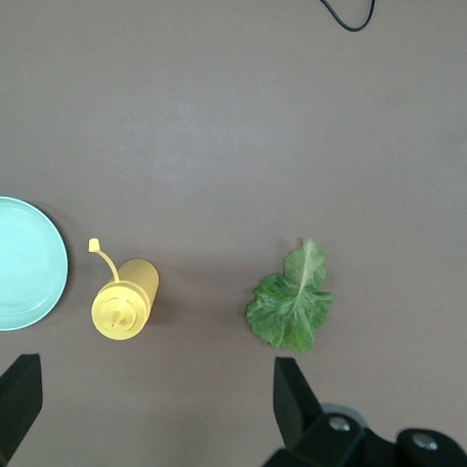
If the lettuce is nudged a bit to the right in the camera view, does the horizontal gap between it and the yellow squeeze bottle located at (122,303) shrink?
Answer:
no
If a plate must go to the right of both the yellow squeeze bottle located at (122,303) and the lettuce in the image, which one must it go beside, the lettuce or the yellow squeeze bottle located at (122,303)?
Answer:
the lettuce
